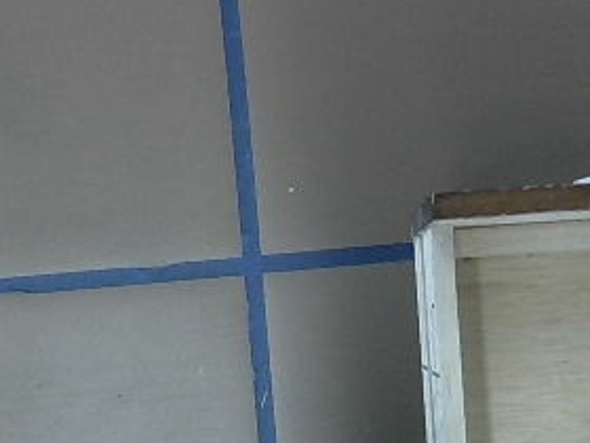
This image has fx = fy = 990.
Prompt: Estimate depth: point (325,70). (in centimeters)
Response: I'd estimate 52.5 cm.

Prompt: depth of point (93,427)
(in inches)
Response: It's roughly 20.8 in from the lens.

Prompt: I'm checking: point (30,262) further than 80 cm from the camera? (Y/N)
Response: N

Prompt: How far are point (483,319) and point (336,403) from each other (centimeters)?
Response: Around 14.2 cm.

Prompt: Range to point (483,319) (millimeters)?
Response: Approximately 408 mm.

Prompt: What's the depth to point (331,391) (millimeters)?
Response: About 525 mm.

